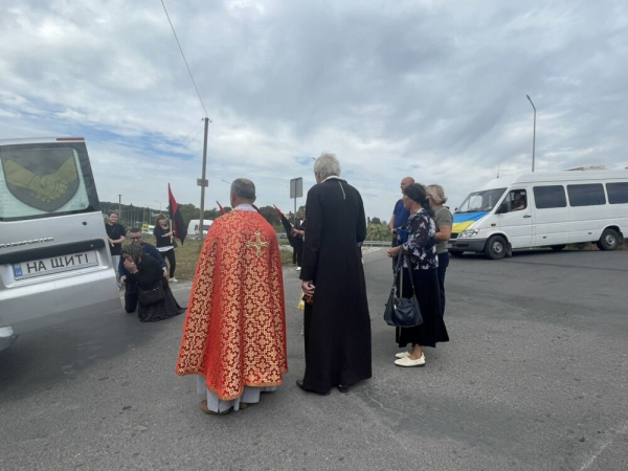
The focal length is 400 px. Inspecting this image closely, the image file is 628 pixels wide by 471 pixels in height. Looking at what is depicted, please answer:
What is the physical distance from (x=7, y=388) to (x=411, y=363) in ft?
12.3

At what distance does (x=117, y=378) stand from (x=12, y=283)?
1244mm

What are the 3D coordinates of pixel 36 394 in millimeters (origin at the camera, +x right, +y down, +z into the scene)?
(-2435, 1390, 3492)

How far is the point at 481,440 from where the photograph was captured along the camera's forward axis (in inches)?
102

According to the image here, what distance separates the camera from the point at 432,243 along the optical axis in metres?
3.77

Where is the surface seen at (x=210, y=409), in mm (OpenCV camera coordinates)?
(-765, 1292, 2955)

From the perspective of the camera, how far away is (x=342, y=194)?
3322mm

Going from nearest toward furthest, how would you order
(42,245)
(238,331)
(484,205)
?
(238,331) < (42,245) < (484,205)

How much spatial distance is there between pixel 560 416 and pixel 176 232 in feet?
26.3

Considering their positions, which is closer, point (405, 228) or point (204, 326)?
point (204, 326)

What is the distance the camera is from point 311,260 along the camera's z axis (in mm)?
3242

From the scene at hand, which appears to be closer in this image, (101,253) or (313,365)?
(313,365)

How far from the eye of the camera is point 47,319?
11.6ft

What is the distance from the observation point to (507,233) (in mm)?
11812

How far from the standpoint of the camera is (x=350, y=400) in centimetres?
318

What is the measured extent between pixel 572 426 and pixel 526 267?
8383 millimetres

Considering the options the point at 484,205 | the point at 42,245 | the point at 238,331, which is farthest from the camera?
the point at 484,205

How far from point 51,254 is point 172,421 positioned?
1.89 m

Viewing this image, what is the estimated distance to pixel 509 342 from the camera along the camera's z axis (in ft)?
14.7

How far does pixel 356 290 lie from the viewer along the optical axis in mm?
3344

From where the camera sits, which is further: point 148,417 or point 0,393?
point 0,393

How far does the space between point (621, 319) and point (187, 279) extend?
335 inches

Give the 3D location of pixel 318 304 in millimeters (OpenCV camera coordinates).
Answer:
(39, 561, 3260)
